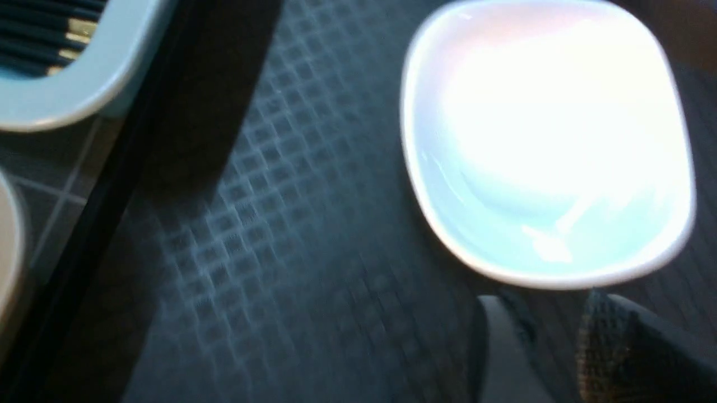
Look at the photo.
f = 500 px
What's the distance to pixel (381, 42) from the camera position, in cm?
26.3
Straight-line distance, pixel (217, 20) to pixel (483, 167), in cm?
15.2
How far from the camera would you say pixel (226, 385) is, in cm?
21.6
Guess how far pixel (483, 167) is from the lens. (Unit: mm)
242
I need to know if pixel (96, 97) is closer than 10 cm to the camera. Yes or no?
no
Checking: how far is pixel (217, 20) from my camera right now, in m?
0.258
